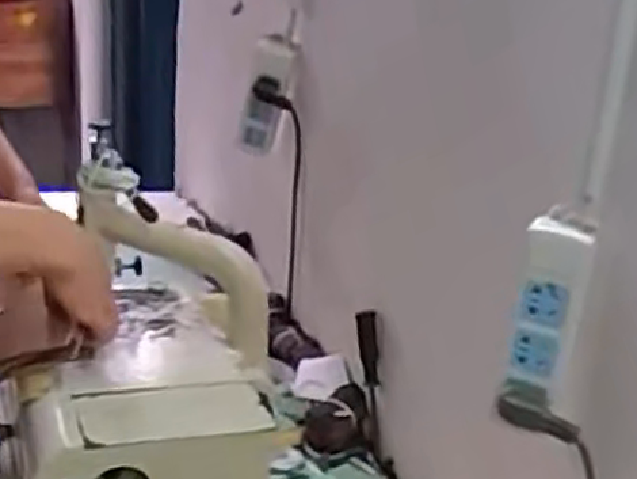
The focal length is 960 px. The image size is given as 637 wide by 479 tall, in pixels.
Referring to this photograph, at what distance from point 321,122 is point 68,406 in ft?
2.266

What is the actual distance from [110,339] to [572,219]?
0.466 m

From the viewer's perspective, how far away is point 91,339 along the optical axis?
2.985 ft

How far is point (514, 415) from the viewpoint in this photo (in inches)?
28.83

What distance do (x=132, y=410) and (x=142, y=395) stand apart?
0.067 feet

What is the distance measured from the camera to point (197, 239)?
38.19 inches

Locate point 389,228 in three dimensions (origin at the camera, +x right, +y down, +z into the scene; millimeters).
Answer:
(112, -16, 1530)

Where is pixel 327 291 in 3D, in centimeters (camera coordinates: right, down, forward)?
(1.4, 8.3, 153.6)

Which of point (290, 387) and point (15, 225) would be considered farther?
point (290, 387)

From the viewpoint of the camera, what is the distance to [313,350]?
1251 mm

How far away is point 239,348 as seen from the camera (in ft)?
3.356

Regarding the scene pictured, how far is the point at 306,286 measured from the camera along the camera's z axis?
1532 millimetres

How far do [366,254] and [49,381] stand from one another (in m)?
0.712

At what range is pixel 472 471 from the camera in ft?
3.440

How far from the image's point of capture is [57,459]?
81.1 cm

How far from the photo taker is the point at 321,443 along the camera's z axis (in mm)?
1094

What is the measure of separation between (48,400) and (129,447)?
0.102m

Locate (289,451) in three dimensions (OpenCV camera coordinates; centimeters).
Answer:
(-3.3, 24.0, 107.7)

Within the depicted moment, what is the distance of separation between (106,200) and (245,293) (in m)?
0.172
